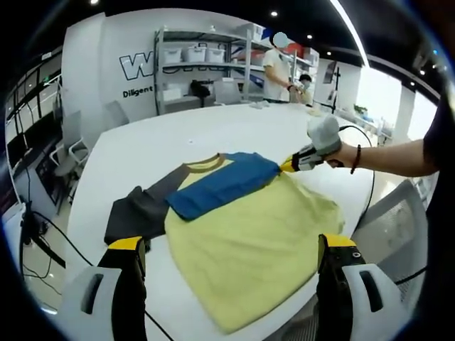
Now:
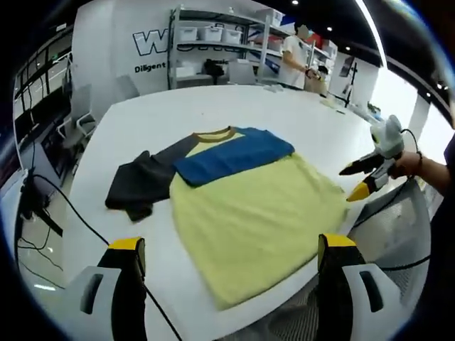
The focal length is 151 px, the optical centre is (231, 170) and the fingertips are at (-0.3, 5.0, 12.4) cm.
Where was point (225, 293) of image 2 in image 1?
[227, 320]
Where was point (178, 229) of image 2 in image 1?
[176, 264]
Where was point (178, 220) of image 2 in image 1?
[176, 255]
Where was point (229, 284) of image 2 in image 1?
[231, 312]
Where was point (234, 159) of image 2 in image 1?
[225, 189]
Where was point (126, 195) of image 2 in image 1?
[124, 232]
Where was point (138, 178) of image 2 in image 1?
[133, 215]
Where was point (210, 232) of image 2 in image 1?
[207, 266]
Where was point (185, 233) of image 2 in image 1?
[183, 268]
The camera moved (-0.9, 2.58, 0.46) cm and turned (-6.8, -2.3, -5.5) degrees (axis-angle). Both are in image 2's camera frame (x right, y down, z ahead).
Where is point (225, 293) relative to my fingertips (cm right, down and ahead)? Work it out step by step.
Match in image 1: (227, 320)
Lens distortion: too large to triangulate
Depth ≈ 14.9 cm
Right of the camera ≈ -0.8 cm
Down from the camera ≈ 16.1 cm
From the fingertips = (right, down, depth) − fingertips = (-0.8, 16.1, 14.9) − (-0.3, 5.0, 12.4) = (-0.5, 11.1, 2.5) cm
Between the fingers? no
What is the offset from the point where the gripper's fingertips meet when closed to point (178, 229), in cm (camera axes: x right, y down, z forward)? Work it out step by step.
Match in image 1: (176, 264)
Lens distortion: too large to triangulate
Depth ≈ 21.4 cm
Right of the camera ≈ -8.3 cm
Down from the camera ≈ 9.3 cm
From the fingertips = (right, down, depth) − fingertips = (-8.3, 9.3, 21.4) − (-0.3, 5.0, 12.4) = (-8.0, 4.3, 9.0) cm
Between the fingers? no
